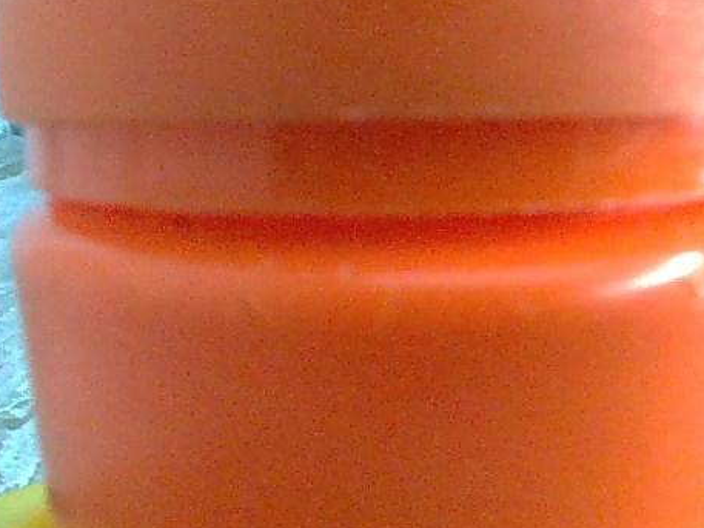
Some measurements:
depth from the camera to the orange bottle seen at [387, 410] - 1.8 inches
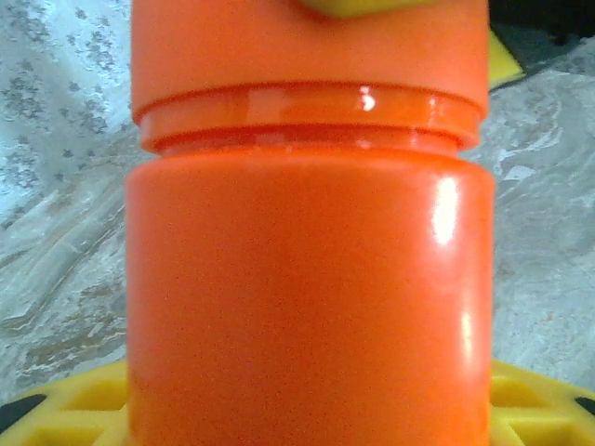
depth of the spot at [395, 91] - 1.9 inches
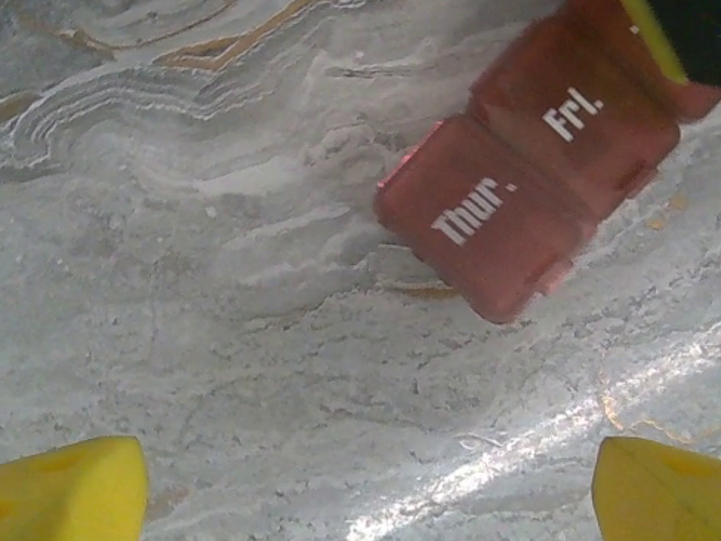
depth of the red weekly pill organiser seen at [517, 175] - 4.6 inches
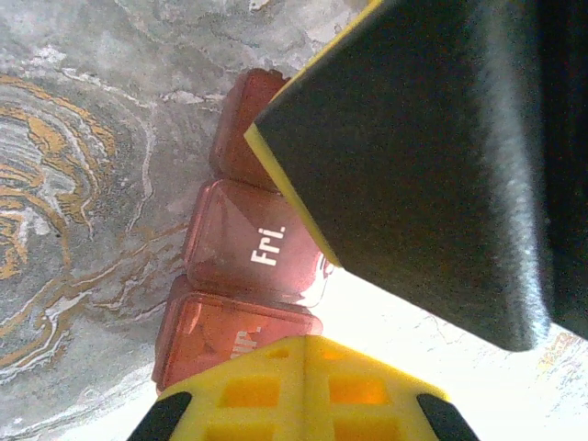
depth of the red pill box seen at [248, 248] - 3.6 inches
